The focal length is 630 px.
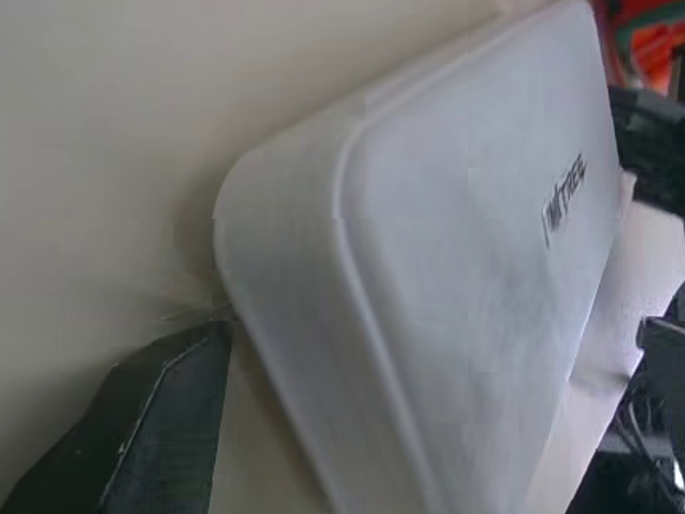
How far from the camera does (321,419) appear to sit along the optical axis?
0.292 ft

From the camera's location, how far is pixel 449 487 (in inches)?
3.47

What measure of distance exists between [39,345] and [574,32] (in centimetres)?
15.6

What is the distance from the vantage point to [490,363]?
10.0 centimetres

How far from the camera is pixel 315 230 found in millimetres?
79

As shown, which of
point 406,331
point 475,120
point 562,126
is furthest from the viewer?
point 562,126

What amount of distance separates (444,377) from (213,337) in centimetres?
3.2

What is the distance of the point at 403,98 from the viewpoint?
3.46 inches

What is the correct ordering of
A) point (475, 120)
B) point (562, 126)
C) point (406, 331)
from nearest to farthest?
1. point (406, 331)
2. point (475, 120)
3. point (562, 126)

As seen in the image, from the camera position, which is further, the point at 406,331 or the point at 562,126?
the point at 562,126

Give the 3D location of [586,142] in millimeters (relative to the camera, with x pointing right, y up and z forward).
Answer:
(66, 31, 171)

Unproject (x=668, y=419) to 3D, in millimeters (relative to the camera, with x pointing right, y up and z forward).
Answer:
(46, -23, 86)

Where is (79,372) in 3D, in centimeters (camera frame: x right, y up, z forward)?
(-3.6, -1.6, 8.6)

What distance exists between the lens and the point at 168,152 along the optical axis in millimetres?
98

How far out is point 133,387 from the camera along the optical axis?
0.070 metres

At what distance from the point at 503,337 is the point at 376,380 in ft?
0.116

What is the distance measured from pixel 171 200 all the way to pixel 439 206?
41 millimetres

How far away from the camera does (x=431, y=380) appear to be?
3.25 inches

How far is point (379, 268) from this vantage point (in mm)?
77

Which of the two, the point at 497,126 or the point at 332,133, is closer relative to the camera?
the point at 332,133

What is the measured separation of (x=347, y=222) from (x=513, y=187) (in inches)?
2.04

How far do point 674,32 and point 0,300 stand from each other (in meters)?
0.351

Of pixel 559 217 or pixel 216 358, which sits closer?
pixel 216 358
